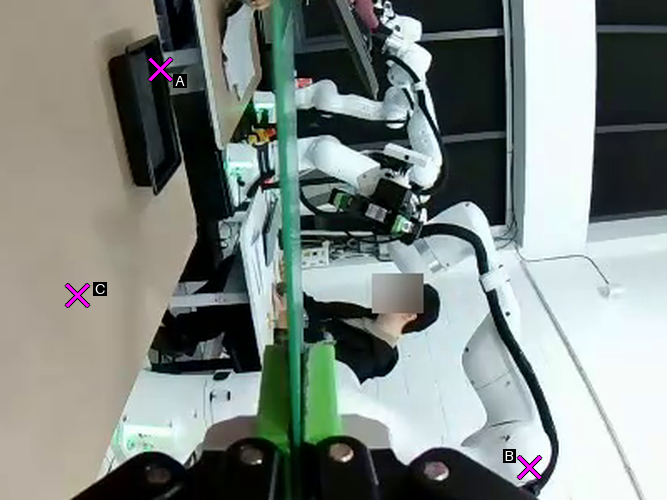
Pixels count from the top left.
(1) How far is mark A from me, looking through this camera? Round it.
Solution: 78 cm
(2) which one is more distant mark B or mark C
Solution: mark B
